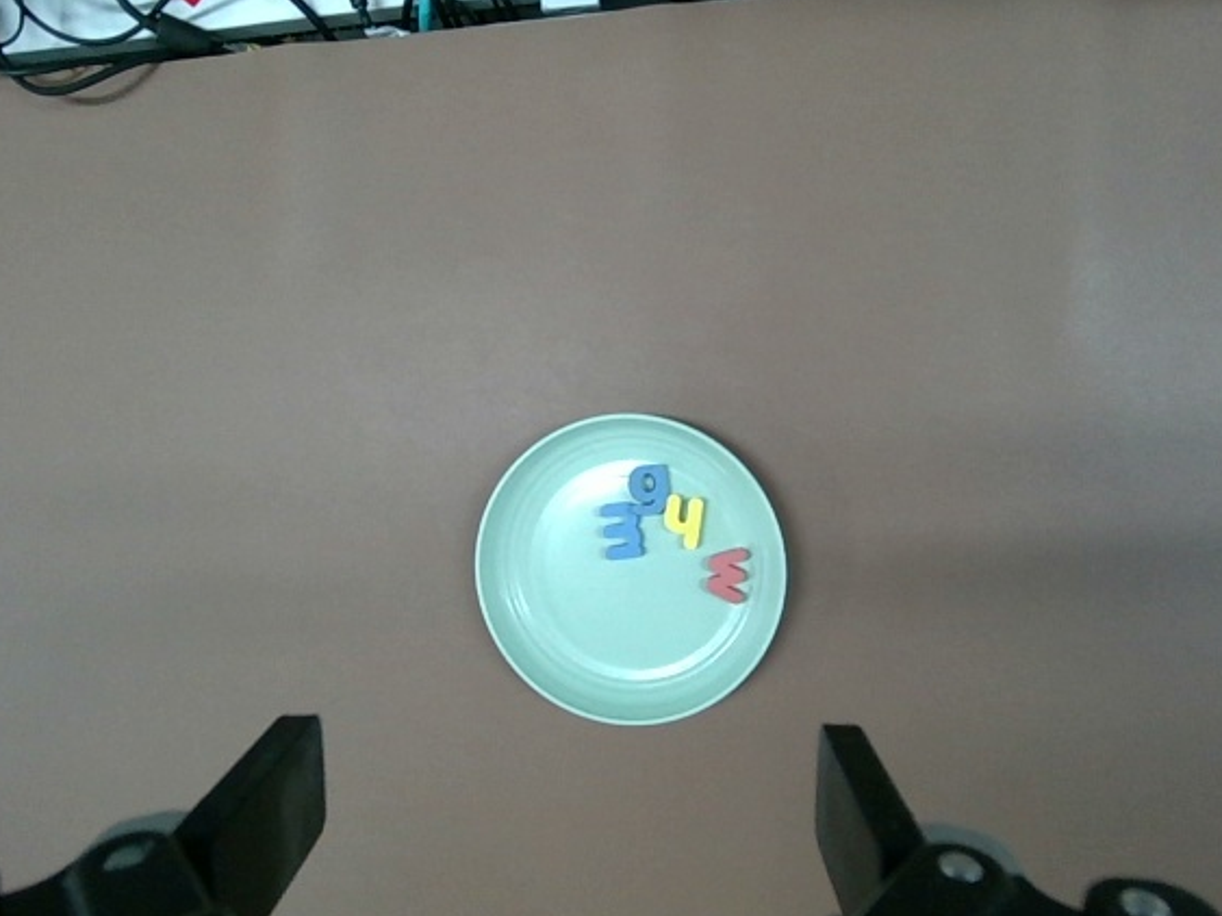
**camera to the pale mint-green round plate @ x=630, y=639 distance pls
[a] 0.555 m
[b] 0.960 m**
a

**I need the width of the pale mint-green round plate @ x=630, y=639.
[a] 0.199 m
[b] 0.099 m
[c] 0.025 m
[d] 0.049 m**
a

